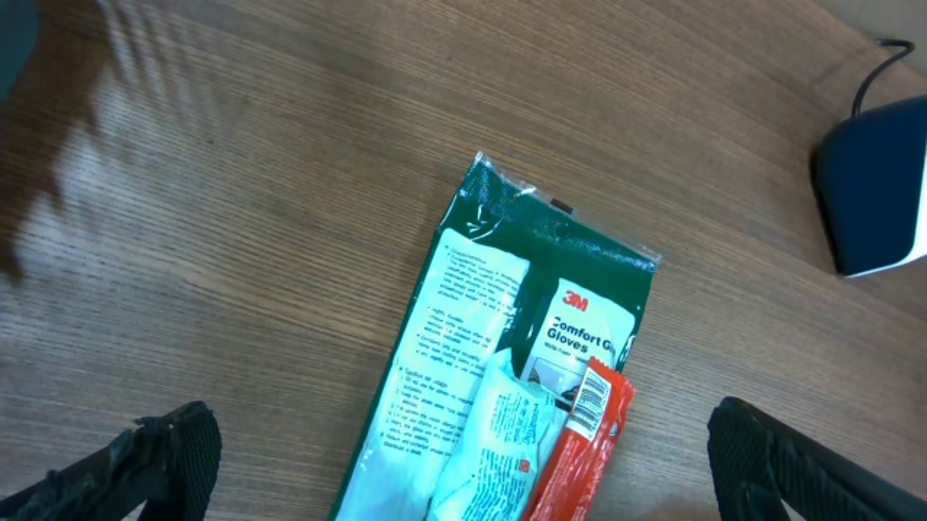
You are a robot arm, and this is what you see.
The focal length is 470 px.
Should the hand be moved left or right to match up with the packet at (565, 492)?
right

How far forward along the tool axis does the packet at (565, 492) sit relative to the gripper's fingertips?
9.3 centimeters

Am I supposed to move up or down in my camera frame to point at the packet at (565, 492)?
down

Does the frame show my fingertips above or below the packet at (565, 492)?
above

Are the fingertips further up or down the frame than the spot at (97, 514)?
up

